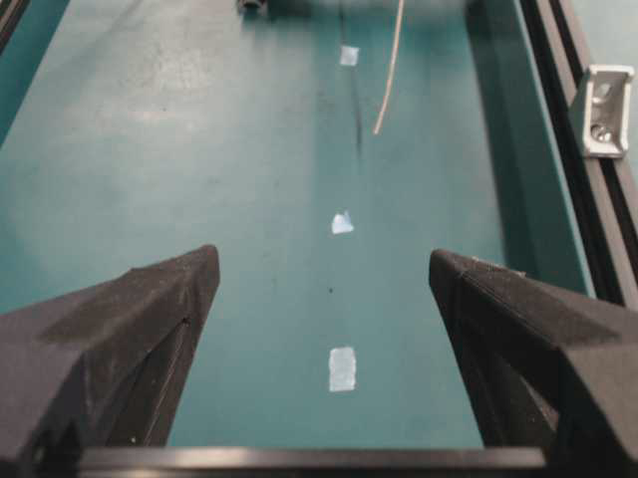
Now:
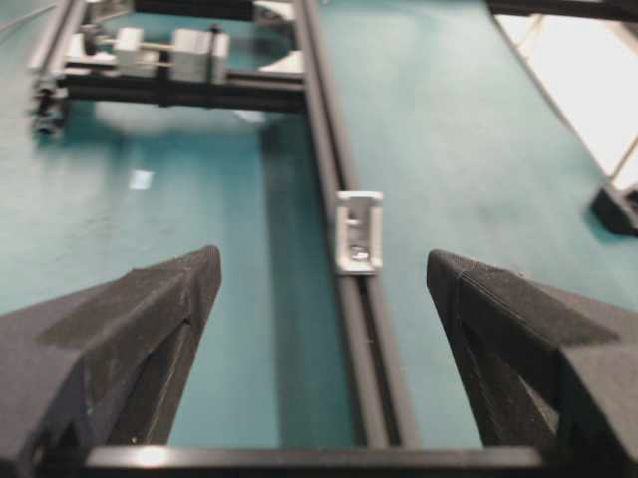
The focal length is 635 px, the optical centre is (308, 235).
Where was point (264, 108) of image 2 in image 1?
out of view
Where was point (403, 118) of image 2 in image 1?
out of view
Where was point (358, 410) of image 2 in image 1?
[609, 299]
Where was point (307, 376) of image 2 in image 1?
[536, 262]
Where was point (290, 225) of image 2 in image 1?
[508, 104]
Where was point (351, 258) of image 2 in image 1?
[595, 139]
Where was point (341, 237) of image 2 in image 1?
[587, 116]
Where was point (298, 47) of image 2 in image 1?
out of view
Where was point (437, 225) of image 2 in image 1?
out of view
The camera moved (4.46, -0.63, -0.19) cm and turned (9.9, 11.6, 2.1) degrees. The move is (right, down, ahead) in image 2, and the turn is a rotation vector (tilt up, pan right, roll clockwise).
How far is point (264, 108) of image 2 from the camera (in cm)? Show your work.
Same point in image 1: out of view, so can't triangulate
Depth ≈ 42.3 cm
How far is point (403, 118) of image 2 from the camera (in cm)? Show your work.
Same point in image 1: out of view, so can't triangulate
Depth ≈ 46.8 cm
